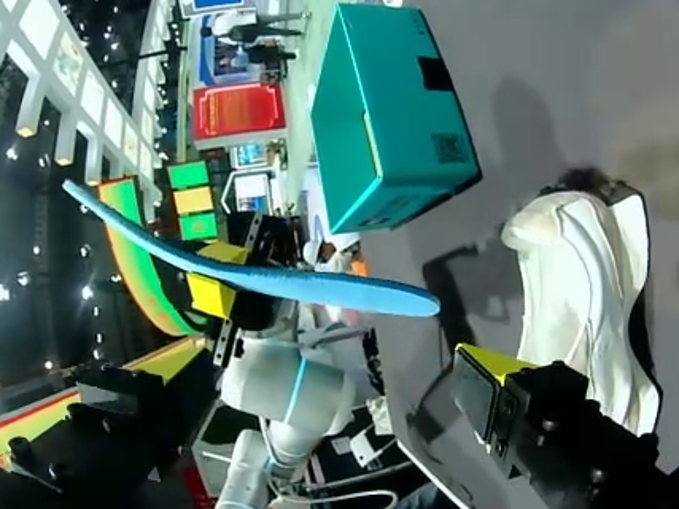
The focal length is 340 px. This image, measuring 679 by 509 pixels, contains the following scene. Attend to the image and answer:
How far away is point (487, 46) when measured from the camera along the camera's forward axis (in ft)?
1.064

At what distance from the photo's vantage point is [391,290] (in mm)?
173

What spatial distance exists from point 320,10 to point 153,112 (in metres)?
6.125

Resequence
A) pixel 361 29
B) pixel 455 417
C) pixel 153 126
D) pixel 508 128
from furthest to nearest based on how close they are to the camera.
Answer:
1. pixel 153 126
2. pixel 455 417
3. pixel 361 29
4. pixel 508 128

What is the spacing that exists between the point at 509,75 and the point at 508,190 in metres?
0.135

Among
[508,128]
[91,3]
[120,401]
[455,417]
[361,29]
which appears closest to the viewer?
[120,401]

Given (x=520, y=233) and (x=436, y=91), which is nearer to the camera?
(x=520, y=233)

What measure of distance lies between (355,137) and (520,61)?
0.513 metres

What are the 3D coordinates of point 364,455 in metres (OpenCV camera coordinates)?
(0.171, 1.306, 1.906)

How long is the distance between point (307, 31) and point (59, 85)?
5.186 m

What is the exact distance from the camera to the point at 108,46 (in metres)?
5.713

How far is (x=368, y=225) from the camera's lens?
2.190ft

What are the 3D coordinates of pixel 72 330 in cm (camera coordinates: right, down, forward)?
(-558.5, 171.3, 534.1)

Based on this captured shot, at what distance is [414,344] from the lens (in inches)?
28.07

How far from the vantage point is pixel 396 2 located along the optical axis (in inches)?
66.06

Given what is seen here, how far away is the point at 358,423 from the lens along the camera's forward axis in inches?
93.80

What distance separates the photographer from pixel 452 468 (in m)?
0.565

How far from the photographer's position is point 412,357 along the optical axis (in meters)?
0.733

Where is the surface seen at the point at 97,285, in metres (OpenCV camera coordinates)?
(-5.554, 0.816, 6.324)

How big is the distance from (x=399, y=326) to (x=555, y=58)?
26.21 inches

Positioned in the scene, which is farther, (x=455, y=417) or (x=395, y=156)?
(x=455, y=417)

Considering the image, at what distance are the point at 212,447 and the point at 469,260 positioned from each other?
210.48 inches

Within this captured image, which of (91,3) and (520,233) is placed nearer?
(520,233)
